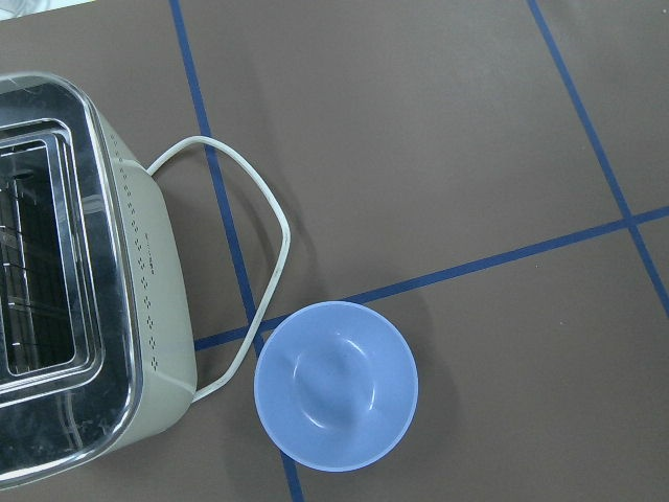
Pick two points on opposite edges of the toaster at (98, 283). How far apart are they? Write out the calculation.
Real size: about 21.5 cm
Edge pixels: (98, 112), (98, 455)
Size in pixels = 455 - 112 = 343 px
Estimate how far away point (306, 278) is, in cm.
47.9
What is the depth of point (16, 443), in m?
0.26
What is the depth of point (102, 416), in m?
0.27
